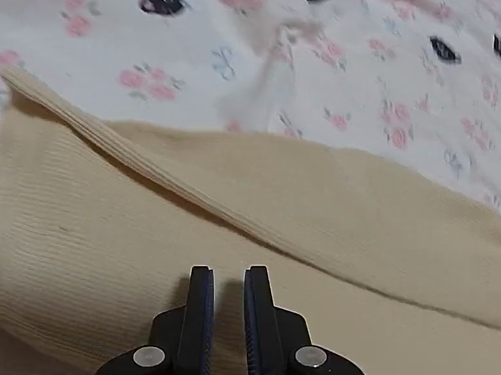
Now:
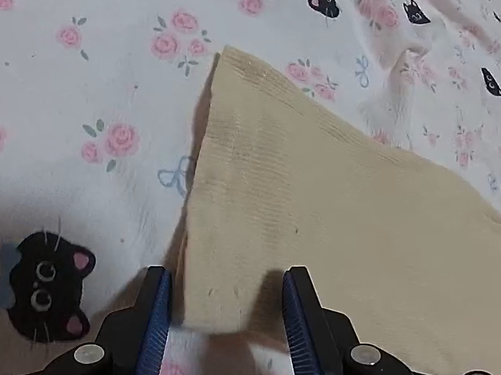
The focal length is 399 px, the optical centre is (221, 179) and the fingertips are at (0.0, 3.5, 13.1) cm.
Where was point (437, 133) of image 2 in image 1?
[347, 112]
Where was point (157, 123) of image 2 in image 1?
out of view
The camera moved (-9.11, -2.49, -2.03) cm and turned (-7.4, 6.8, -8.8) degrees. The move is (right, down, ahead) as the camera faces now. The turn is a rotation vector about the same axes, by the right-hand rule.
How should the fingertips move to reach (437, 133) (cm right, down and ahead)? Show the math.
In image 1: (347, 112)
Lens distortion: too large to triangulate
Estimated depth ≈ 23.8 cm
Right of the camera ≈ 14.5 cm
Down from the camera ≈ -3.1 cm
Offset = (right, down, depth) − fingertips = (14.5, -3.1, 23.8) − (0.0, 3.5, 13.1) = (14.5, -6.6, 10.7) cm
Between the fingers? no
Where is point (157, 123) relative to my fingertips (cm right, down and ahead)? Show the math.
In image 1: out of view, so can't triangulate
Estimated depth ≈ 13.9 cm
Right of the camera = (x − centre x) × depth / focal length = (157 − 221) × 13.9 / 399 = -2.2 cm
Down from the camera = (y − centre y) × depth / focal length = (123 − 179) × 13.9 / 399 = -2.0 cm
Offset = (right, down, depth) − fingertips = (-2.2, -2.0, 13.9) − (0.0, 3.5, 13.1) = (-2.2, -5.5, 0.8) cm
Between the fingers? no
